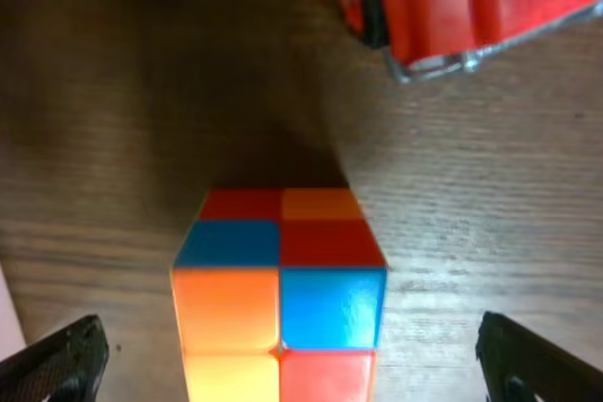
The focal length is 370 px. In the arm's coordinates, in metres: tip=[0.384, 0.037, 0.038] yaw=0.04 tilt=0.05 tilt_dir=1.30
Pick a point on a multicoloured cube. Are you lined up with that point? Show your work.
Multicoloured cube: at (279, 269)
Going straight down, the gripper lands at: (281, 336)
Offset right in the image ≈ -0.001 m
Offset up in the image ≈ 0.022 m
Image right, in the arm's axes = (cos(yaw), sin(yaw)) = (cos(0.04), sin(0.04)) = (0.999, 0.040)
Image up, in the arm's axes = (-sin(yaw), cos(yaw)) = (-0.040, 0.999)
Move = offset right × image right + offset up × image up = -0.001 × (0.999, 0.040) + 0.022 × (-0.040, 0.999) = (-0.002, 0.022) m
Goal = tip + move = (0.384, 0.037) + (-0.002, 0.022) = (0.382, 0.059) m
Length of the move = √((-0.002)² + 0.022²) = 0.022 m
Lined up (within 0.02 m)? 0.022 ≥ 0.02, so no
